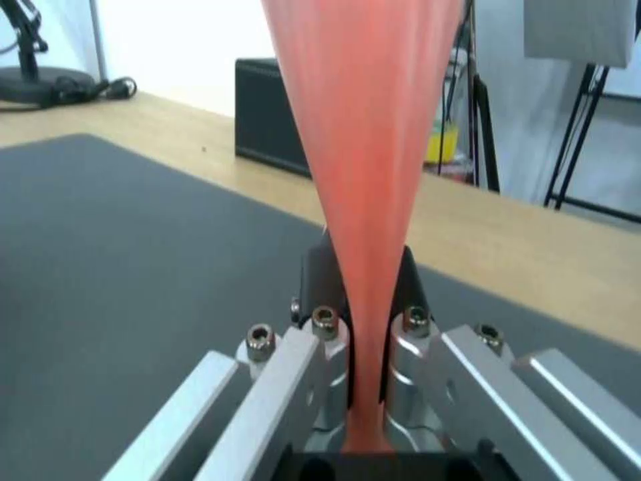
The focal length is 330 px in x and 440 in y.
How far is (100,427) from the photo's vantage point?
0.14m

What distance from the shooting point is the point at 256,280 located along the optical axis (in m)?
0.23

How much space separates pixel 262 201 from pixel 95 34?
0.64 metres

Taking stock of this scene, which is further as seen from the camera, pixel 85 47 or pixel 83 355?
pixel 85 47

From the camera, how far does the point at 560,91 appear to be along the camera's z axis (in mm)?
1974

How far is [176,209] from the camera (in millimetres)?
297

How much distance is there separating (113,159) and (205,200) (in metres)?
0.14

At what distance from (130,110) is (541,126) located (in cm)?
233.4

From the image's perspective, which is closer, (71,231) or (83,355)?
(83,355)

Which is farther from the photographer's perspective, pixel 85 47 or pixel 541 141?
pixel 541 141

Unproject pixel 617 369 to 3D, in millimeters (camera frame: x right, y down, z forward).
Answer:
(190, 62, 206)

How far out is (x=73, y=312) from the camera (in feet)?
0.63

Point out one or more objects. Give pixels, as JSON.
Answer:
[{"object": "cup", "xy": [364, 133]}]

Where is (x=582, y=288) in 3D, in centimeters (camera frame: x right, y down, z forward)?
(22.5, 3.1, 27.6)

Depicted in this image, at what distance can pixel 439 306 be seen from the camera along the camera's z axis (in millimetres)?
233

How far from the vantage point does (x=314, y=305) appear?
0.11 meters

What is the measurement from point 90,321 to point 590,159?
2.54m

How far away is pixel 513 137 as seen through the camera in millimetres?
2144
